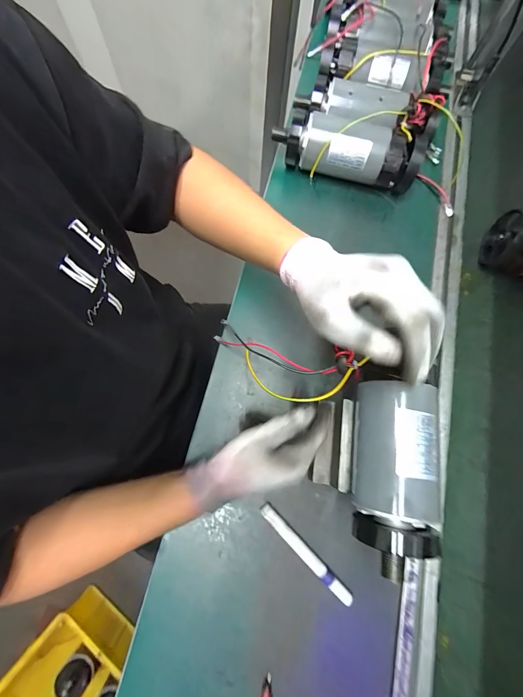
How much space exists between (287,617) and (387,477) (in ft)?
0.76

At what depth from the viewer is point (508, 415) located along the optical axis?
492 mm

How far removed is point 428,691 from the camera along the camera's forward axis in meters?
0.35

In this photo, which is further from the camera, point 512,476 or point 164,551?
point 512,476

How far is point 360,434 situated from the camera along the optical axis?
31.4 cm

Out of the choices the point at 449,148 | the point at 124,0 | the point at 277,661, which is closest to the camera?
the point at 277,661

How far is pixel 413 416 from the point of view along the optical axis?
0.29m

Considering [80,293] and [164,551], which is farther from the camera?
[164,551]

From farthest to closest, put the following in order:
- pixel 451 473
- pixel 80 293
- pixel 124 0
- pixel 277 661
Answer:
pixel 124 0
pixel 451 473
pixel 277 661
pixel 80 293

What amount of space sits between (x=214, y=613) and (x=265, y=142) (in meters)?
1.22

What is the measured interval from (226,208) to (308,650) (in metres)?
0.53

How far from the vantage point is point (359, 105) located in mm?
509

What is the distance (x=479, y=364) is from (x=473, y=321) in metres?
0.07

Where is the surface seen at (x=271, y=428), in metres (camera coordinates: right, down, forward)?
(0.010, 0.080, 0.303)

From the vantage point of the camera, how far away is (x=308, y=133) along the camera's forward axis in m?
0.50

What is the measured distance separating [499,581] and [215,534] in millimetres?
397

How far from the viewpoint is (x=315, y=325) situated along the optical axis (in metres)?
0.26

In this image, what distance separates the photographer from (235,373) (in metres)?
0.44

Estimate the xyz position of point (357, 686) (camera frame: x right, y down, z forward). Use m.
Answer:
(0.110, 0.387, 0.349)

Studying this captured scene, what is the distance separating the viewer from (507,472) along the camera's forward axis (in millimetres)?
479

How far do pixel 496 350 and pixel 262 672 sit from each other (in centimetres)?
55.7

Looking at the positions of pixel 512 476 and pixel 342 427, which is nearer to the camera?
pixel 342 427

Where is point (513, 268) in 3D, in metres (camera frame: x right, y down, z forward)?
(0.400, -0.127, 0.482)
